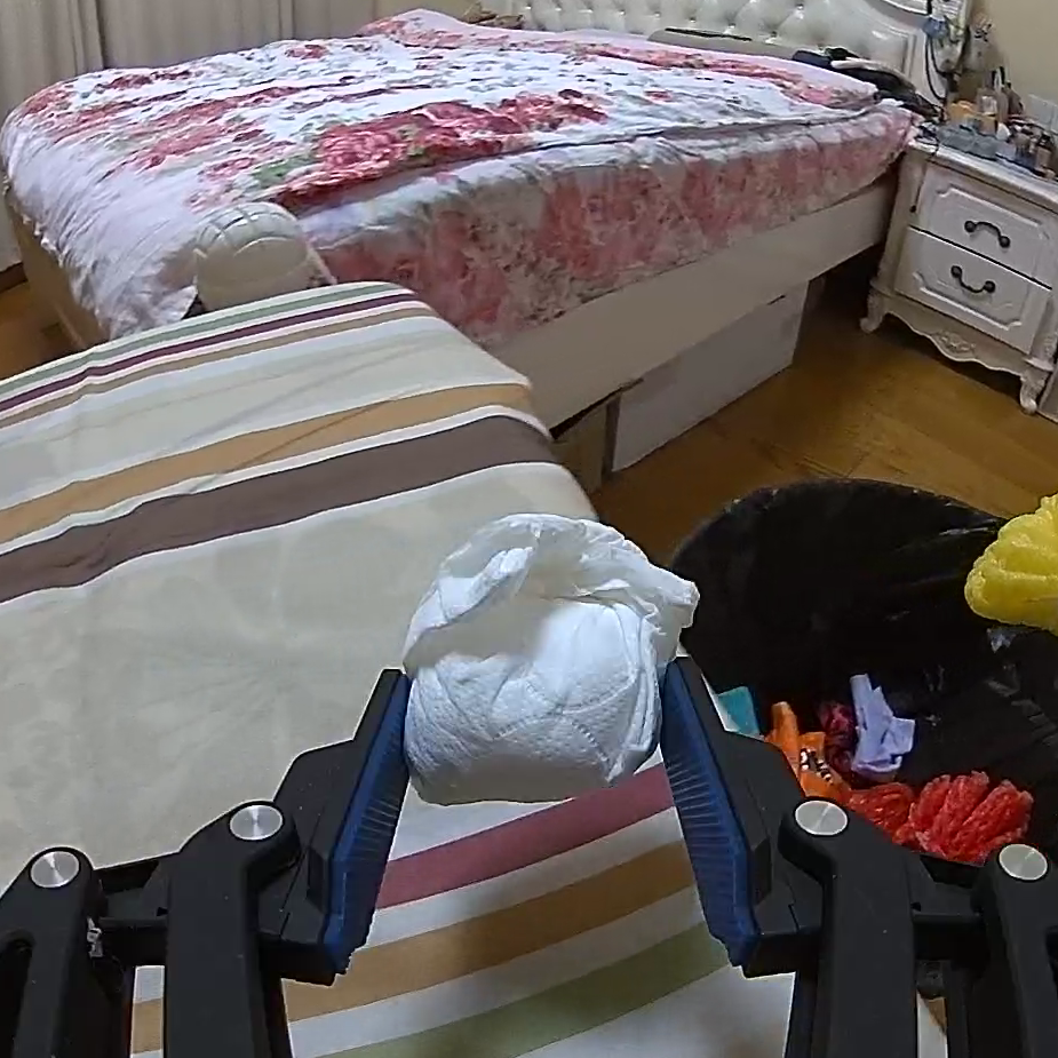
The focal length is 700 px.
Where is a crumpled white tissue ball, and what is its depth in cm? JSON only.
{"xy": [538, 659], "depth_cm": 10.6}
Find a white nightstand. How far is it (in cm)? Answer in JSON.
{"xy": [981, 245], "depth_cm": 135.4}
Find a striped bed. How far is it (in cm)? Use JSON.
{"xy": [9, 617], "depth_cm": 18.8}
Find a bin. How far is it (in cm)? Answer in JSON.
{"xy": [813, 546], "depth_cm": 36.8}
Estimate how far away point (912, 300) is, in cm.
157.1
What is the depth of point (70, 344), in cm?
165.9
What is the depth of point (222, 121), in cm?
79.3
